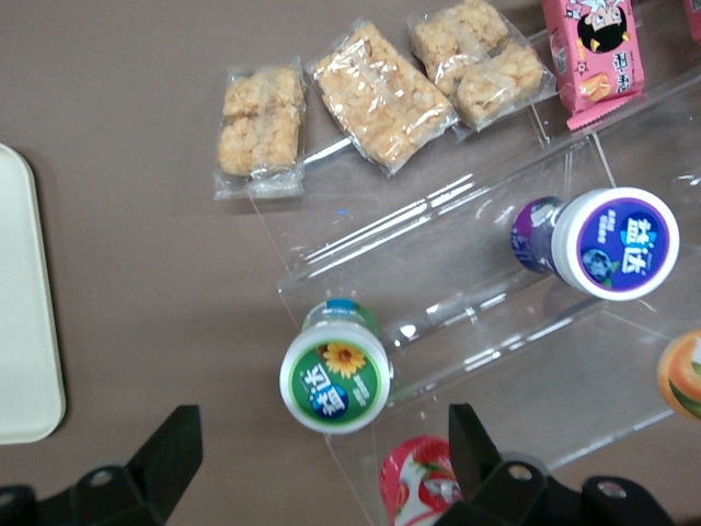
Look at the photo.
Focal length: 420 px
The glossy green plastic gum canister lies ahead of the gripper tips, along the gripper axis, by 49 mm.
